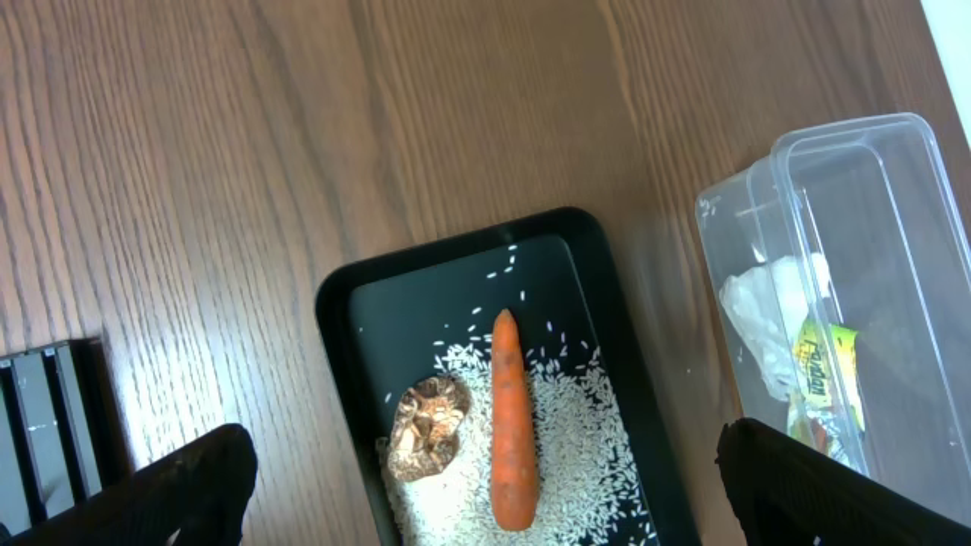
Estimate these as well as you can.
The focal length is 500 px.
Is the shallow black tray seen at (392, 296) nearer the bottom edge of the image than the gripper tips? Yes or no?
no

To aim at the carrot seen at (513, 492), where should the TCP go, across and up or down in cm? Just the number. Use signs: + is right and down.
+1.6, +17.9

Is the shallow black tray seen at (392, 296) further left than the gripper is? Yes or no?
yes

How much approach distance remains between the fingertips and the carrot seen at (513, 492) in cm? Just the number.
14.0

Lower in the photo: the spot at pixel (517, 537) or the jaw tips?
the spot at pixel (517, 537)

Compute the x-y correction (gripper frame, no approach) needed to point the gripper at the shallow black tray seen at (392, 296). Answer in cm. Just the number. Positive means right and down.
-6.3, +8.3

